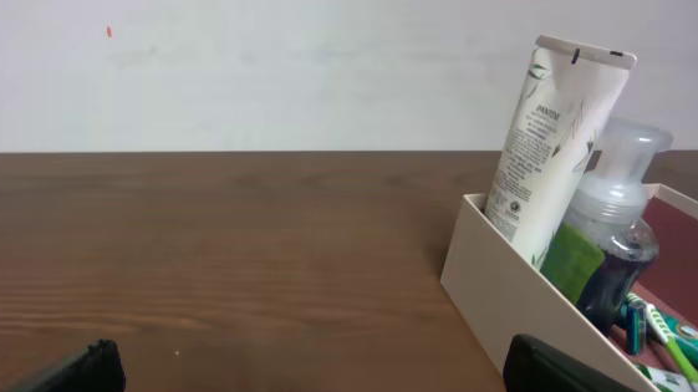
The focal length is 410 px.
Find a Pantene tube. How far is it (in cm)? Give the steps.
Position in the image: (579, 72)
Edge pixels: (501, 232), (588, 46)
Size in the image = sqrt((588 - 501)^2 + (232 - 46)^2) = 205 px
Real size ≈ 12.7 cm
Depth = focal length * real size / size in the image = 410 * 12.7 / 205 = 25.4 cm
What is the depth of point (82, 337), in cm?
30.8
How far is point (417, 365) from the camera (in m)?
0.295
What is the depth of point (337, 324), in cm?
32.7
